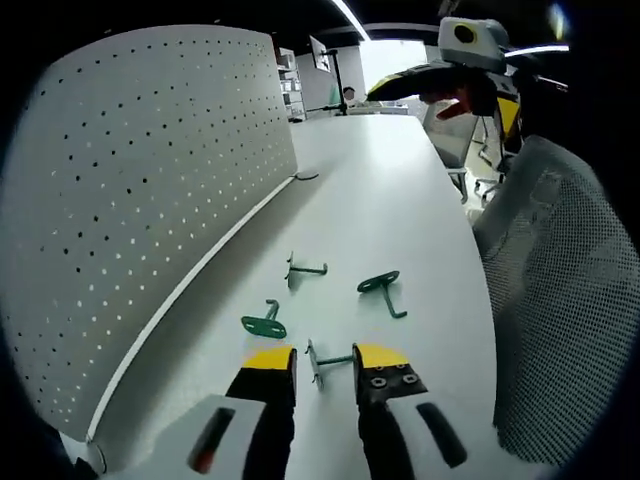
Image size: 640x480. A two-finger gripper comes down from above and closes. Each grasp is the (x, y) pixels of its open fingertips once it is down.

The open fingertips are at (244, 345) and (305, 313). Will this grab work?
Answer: No

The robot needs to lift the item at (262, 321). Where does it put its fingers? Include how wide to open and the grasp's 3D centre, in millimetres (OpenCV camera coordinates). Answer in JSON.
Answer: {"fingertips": [[262, 344], [270, 318]], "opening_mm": 29, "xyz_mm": [-52, 77, 182]}

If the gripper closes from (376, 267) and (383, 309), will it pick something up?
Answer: Yes

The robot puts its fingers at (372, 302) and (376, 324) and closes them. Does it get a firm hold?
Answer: No

